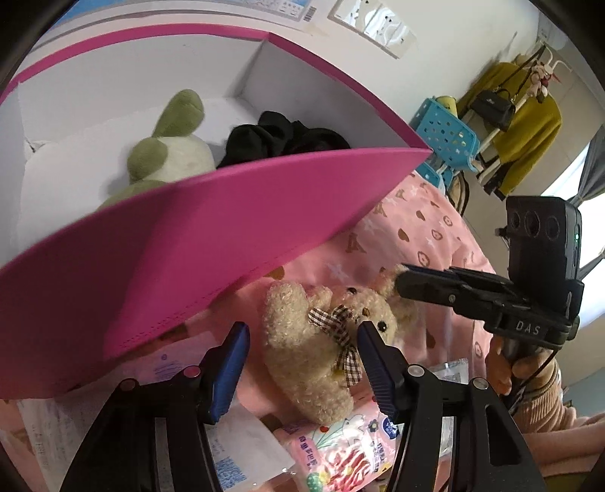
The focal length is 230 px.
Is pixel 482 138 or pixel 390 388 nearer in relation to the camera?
pixel 390 388

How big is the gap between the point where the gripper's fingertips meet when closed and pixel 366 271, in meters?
0.09

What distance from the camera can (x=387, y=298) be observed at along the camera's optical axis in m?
0.15

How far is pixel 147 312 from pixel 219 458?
0.212ft

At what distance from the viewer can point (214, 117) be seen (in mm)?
208

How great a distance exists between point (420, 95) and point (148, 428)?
0.88 m

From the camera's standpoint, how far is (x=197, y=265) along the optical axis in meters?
0.07

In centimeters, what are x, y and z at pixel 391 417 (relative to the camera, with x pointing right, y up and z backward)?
(3.0, -5.2, -6.4)

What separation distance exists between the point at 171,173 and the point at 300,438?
144 mm

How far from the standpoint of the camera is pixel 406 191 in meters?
0.31

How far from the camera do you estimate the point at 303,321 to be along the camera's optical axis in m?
0.12

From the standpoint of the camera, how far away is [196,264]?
6.8cm

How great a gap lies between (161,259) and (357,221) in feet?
0.63

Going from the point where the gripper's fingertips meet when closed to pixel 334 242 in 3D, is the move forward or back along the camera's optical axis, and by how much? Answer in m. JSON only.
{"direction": "forward", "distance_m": 0.068}

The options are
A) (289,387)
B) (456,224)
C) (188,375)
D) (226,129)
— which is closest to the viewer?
(188,375)

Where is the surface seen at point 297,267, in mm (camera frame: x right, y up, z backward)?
(-4, -1, -170)

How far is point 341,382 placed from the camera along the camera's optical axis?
0.352 ft

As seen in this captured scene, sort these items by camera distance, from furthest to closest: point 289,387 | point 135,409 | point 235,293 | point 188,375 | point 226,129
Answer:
point 226,129
point 235,293
point 289,387
point 188,375
point 135,409

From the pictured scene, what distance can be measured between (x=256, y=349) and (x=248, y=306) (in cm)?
2.7

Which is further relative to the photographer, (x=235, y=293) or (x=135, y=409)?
(x=235, y=293)

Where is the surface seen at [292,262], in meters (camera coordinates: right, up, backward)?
(-0.008, 0.003, -0.170)

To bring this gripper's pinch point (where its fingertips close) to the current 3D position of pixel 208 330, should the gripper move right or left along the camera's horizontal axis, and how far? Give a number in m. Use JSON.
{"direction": "left", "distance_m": 0.054}

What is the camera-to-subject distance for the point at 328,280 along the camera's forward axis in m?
0.17

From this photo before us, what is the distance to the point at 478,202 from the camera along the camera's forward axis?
1328 mm

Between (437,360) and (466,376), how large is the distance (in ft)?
0.12

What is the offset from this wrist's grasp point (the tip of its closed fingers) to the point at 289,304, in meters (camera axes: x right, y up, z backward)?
(-0.007, 0.016, 0.017)

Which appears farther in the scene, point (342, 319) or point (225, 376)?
point (342, 319)
